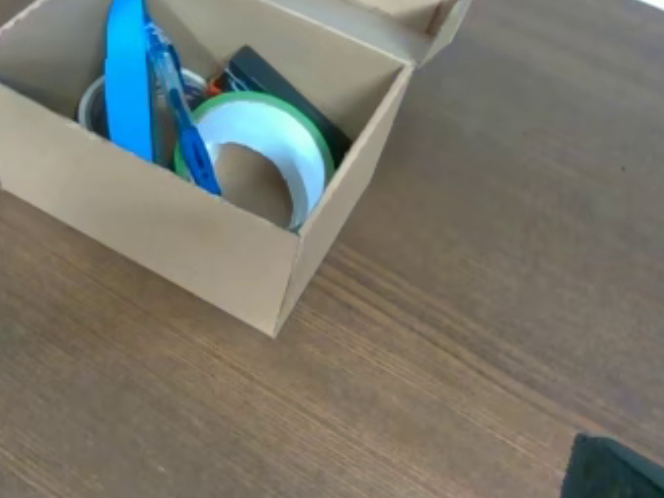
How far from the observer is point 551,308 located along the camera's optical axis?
1.349 ft

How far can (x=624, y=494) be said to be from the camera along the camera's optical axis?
0.086m

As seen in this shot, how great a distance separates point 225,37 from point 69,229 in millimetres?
150

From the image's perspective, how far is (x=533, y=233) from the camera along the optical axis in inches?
17.30

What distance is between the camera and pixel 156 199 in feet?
1.006

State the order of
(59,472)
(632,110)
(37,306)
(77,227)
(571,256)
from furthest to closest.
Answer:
1. (632,110)
2. (571,256)
3. (77,227)
4. (37,306)
5. (59,472)

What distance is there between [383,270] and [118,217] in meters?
0.160

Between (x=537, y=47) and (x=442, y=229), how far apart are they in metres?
0.214

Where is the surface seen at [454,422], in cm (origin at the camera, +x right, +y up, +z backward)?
(6.4, -9.1, -36.1)

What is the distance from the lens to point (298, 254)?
29.9 centimetres

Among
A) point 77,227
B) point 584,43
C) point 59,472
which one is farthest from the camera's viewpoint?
point 584,43

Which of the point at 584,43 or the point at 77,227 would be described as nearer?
the point at 77,227

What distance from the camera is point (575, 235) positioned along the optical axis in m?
0.445

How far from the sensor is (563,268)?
0.430 meters

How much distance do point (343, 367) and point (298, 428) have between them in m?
0.042

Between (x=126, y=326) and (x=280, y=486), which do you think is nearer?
(x=280, y=486)

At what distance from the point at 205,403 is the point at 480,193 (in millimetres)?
230

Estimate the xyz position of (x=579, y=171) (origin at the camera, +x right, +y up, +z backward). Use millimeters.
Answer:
(171, 55, -478)

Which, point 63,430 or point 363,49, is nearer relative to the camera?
point 63,430

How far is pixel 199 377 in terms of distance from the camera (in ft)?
1.131

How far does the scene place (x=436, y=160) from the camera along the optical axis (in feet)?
1.503

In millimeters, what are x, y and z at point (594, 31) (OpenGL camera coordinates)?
(218, 183, -571)

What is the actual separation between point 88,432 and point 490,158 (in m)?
0.315
